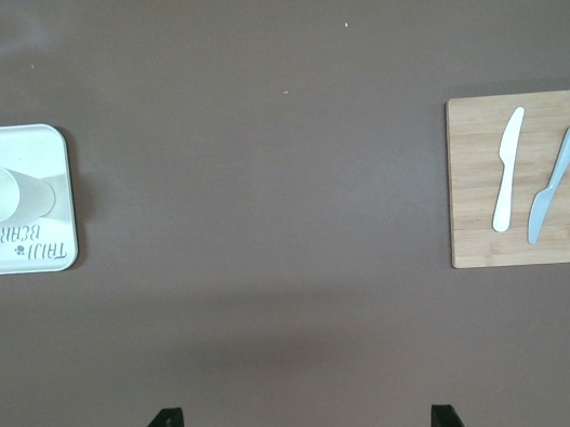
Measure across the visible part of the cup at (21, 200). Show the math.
Real size ≈ 6.5 cm
Edges: (21, 173), (21, 221)
Apparent size = 221 - 173 = 48 px
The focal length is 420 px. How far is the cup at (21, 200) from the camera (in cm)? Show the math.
Depth = focal length × real size / apparent size = 420 × 6.5 / 48 = 56.9 cm
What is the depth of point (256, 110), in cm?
61.0
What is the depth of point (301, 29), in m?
0.596
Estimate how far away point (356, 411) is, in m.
0.639
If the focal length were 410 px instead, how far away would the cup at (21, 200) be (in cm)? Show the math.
Depth = focal length × real size / apparent size = 410 × 6.5 / 48 = 55.5 cm
